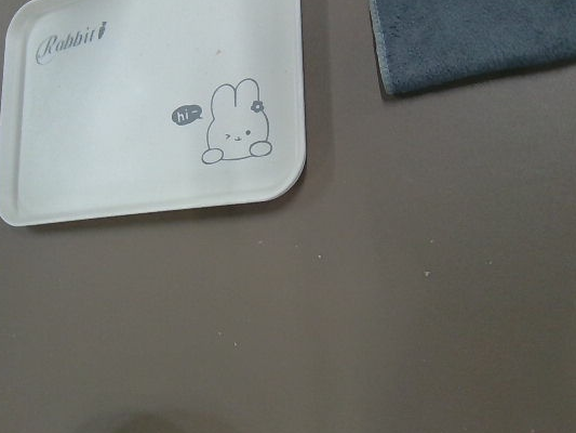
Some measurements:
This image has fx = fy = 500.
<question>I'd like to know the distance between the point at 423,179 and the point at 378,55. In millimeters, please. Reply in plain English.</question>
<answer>A straight line from the point at 423,179 to the point at 378,55 would be 87mm long.</answer>
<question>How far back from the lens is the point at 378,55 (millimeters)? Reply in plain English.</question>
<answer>As far as I can tell, the point at 378,55 is 334mm from the camera.</answer>
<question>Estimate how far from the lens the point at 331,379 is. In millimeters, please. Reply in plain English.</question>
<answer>Seen from the camera, the point at 331,379 lies at a depth of 332mm.</answer>
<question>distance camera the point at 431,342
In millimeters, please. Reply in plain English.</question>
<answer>The distance between the lens and the point at 431,342 is 311mm.</answer>
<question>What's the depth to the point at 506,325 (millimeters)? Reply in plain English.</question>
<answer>The depth of the point at 506,325 is 298mm.</answer>
